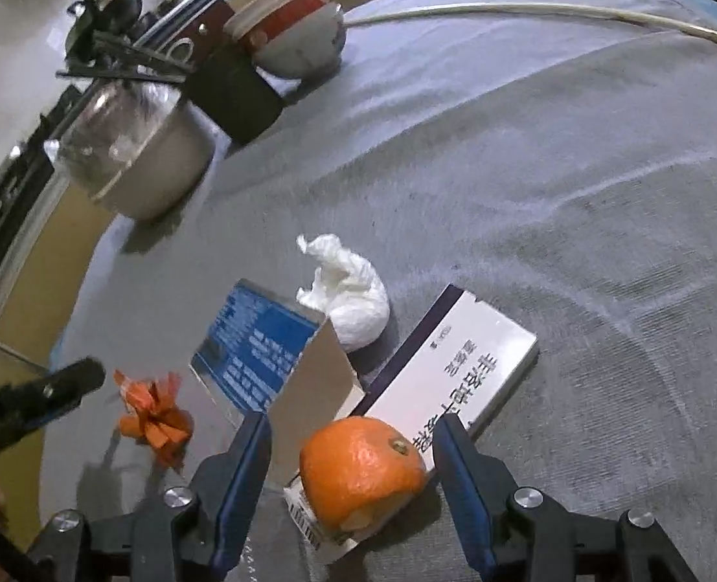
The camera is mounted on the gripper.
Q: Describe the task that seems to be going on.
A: Picking up small items or tidying a table
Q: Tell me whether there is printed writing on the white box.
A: Yes, the white box has dark printed characters on it.
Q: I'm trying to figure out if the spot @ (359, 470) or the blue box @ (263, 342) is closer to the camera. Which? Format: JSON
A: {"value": "spot @ (359, 470)"}
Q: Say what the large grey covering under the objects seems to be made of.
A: Fabric or cloth
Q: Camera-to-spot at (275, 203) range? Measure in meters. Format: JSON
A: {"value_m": 0.299}
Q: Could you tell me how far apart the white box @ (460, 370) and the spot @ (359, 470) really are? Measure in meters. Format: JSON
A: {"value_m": 0.056}
